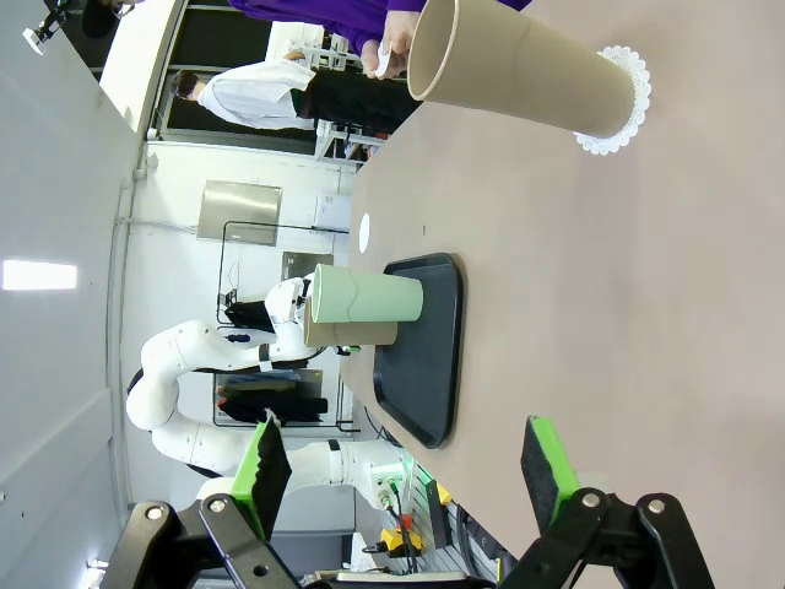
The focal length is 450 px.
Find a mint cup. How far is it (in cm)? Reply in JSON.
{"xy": [347, 295], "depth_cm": 62.0}
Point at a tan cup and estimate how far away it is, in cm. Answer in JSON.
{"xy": [481, 55], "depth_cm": 23.0}
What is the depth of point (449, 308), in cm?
56.9
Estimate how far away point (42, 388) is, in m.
2.22
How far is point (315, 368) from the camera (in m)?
4.36
